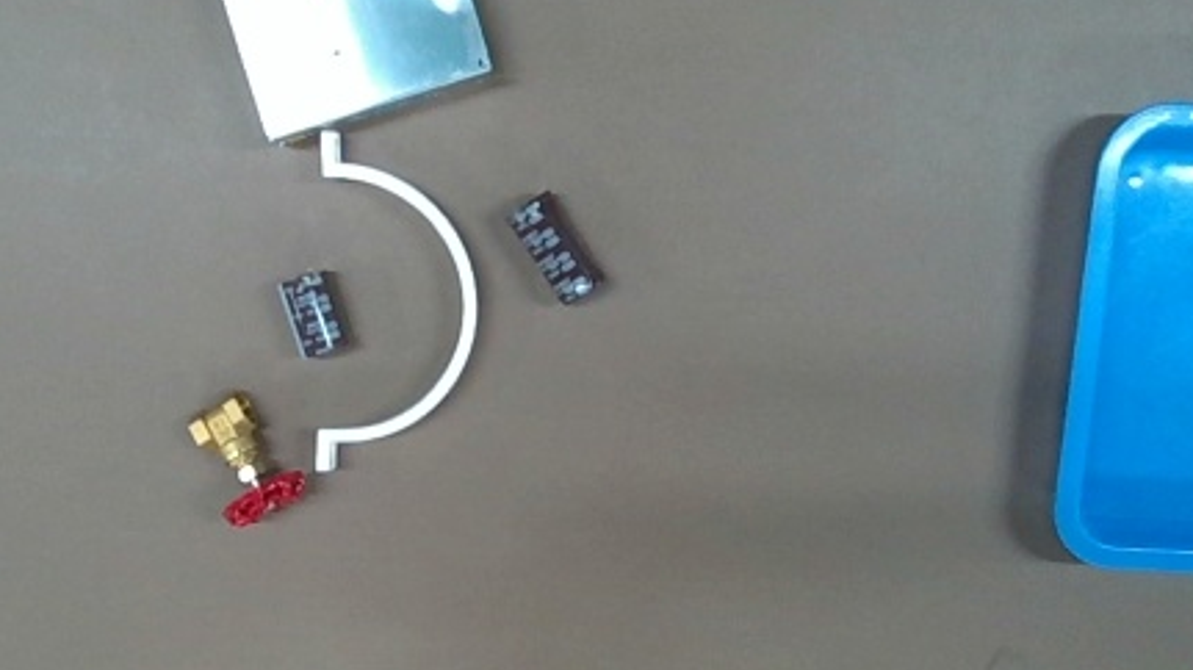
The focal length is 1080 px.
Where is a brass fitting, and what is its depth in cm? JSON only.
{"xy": [225, 427], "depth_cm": 63.6}
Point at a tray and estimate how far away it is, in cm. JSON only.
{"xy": [1191, 458], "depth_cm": 63.0}
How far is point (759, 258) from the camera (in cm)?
63.0
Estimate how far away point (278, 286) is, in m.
0.645
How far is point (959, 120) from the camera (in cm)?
61.3
